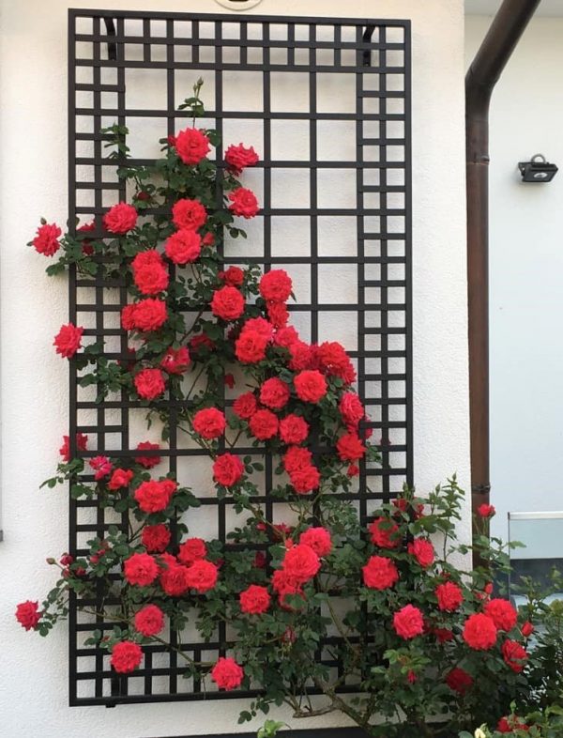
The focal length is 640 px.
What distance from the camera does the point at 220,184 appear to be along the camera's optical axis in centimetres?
216

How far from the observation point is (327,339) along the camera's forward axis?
229 cm

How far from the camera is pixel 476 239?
2508mm

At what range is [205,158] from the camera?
2133mm

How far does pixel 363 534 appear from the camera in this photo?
2.24m

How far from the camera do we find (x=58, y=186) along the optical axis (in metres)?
2.21

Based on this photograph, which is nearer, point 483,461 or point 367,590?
point 367,590

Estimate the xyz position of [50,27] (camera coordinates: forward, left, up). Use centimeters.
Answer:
(220, 79, 117)

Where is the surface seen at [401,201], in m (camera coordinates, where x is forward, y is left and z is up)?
(2.29, -0.43, 0.60)

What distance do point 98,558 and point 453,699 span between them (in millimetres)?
1248

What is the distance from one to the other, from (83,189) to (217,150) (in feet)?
1.54

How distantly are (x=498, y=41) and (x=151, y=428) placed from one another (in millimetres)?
1831

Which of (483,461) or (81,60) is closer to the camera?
(81,60)

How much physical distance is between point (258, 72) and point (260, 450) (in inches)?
52.3

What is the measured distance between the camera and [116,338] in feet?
7.27

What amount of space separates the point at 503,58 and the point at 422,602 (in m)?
1.93

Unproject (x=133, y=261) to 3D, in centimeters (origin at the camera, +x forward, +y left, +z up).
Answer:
(207, 48, 35)

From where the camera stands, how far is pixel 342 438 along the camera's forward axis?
213cm

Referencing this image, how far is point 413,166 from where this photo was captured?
2.33 meters

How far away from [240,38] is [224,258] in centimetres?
74
